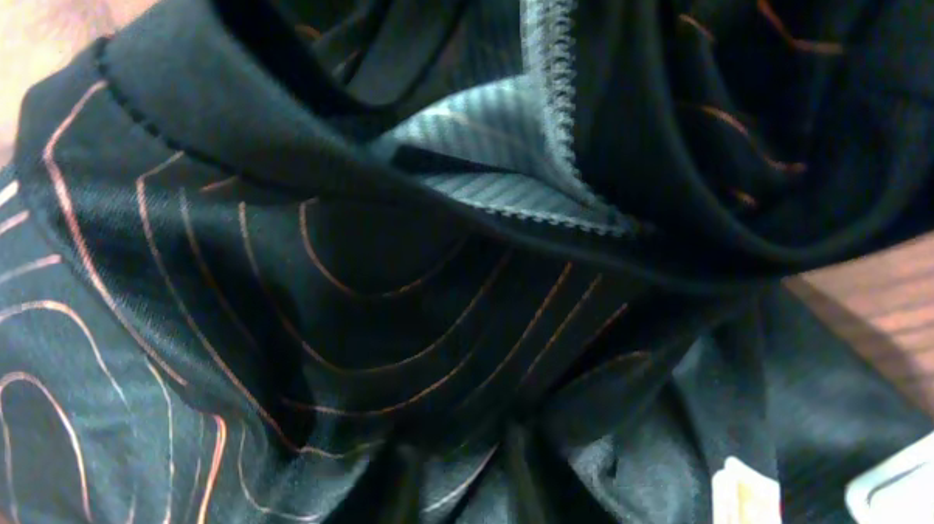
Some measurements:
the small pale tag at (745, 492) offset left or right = Right by 5.4 cm
